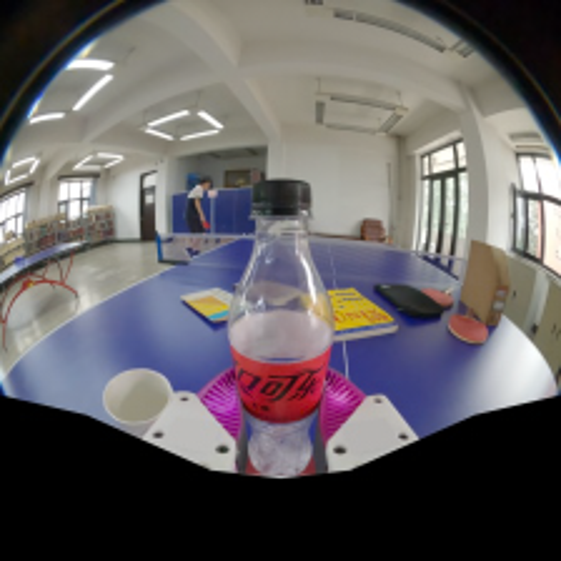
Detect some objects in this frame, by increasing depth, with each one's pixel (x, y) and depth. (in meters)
1. white paper cup: [133, 399]; 0.192 m
2. yellow book: [356, 316]; 0.529 m
3. yellow book: [214, 304]; 0.592 m
4. red table tennis paddle: [444, 299]; 0.643 m

